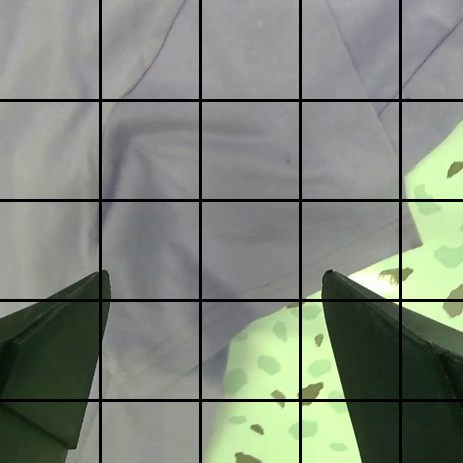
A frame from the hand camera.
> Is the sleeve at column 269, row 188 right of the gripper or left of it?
right
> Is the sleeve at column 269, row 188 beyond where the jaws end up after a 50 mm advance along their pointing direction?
Yep.
